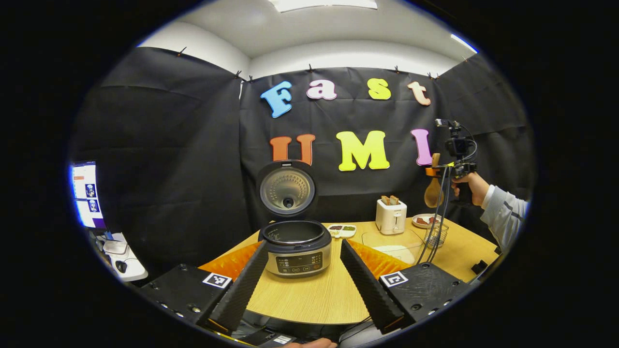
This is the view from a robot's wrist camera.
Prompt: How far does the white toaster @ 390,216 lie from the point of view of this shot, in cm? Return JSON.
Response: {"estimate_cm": 62.1}

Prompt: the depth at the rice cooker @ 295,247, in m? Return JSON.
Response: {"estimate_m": 0.361}

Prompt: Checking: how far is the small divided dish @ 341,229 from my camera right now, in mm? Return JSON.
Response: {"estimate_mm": 767}

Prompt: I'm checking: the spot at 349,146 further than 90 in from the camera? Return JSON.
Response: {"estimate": false}

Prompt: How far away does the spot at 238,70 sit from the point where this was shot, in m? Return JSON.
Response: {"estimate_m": 0.977}

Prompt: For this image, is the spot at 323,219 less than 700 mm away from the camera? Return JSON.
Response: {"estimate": false}

